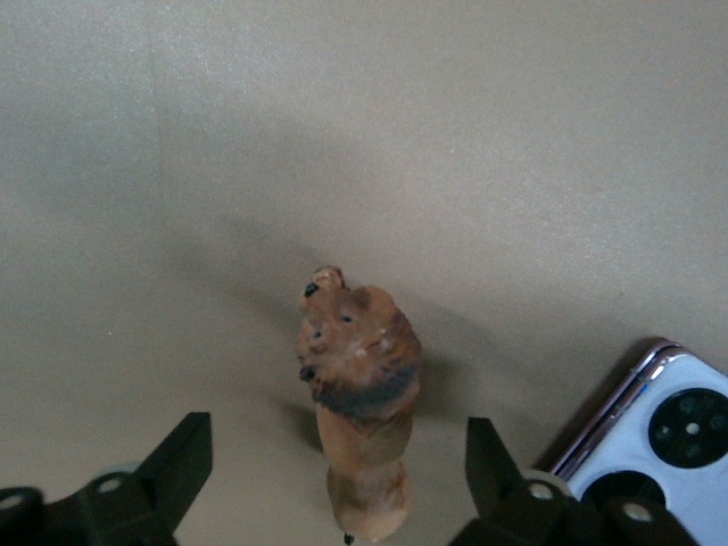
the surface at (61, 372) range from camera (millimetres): 181
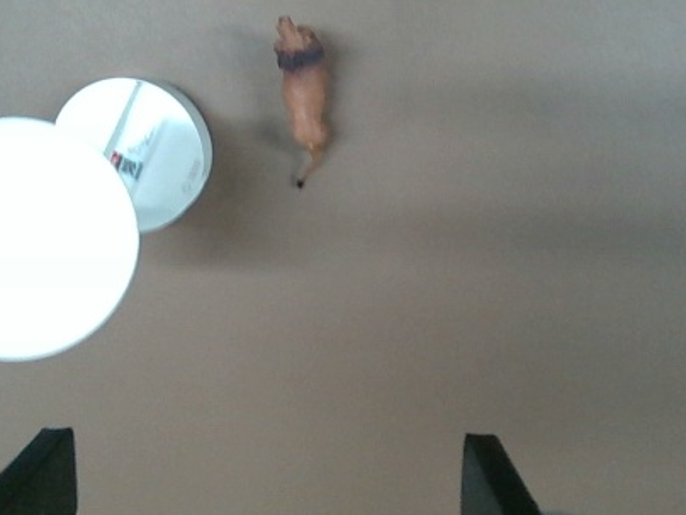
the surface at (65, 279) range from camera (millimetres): 314
